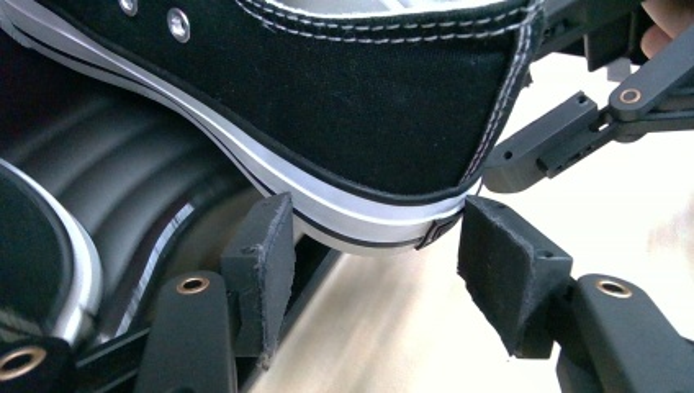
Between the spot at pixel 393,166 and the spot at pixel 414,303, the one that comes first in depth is the spot at pixel 393,166.
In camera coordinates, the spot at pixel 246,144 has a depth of 10.8 centimeters.
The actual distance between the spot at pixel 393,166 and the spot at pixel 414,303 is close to 13.6 centimeters.
